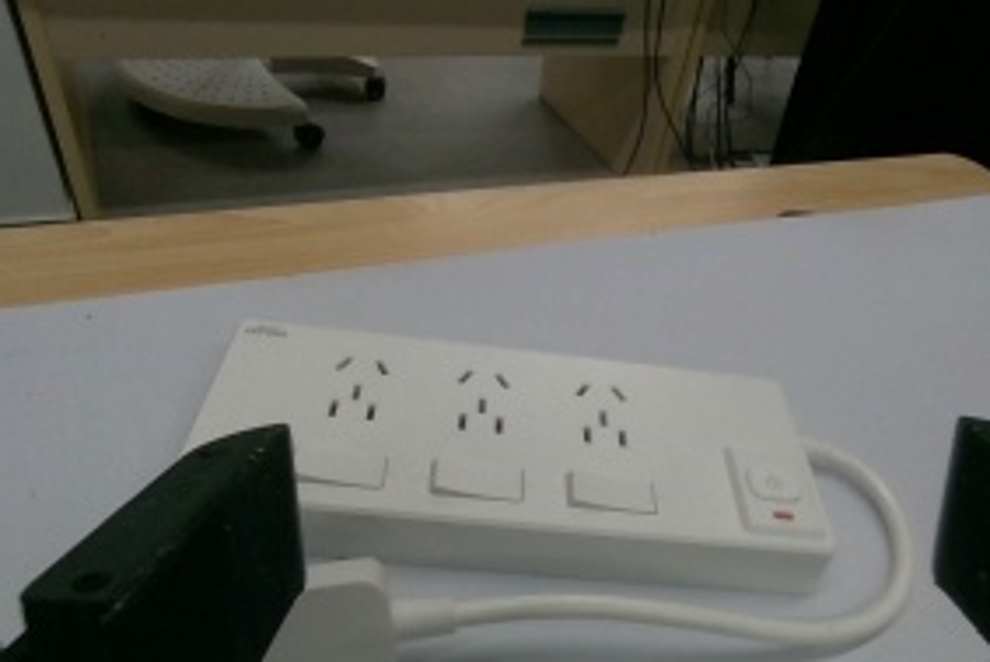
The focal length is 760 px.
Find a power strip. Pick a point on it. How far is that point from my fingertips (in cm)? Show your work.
Where the fingertips would meet: at (604, 464), depth ~ 11.4 cm
Power strip: at (495, 457), depth ~ 25.4 cm
Forward = object depth - fingertip depth = 25.4 - 11.4 = 14.0 cm
Right of the fingertips ~ -2.4 cm
Down from the fingertips ~ 0.7 cm
Total distance = sqrt(forward**2 + right**2 + down**2) = sqrt(14.0**2 + (-2.4)**2 + 0.7**2) = 14.2 cm
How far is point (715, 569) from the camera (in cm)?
25.2
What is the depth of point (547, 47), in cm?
146.1
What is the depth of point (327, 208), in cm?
43.4
